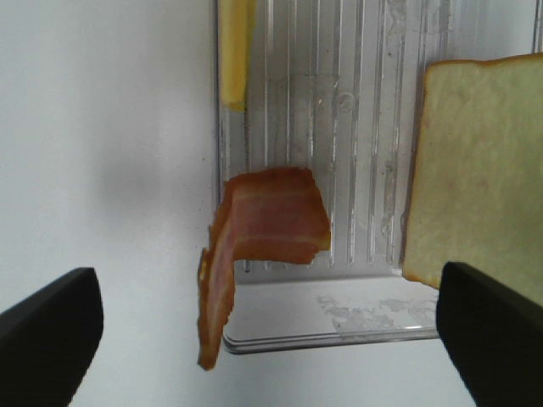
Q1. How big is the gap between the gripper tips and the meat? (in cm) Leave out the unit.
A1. 9

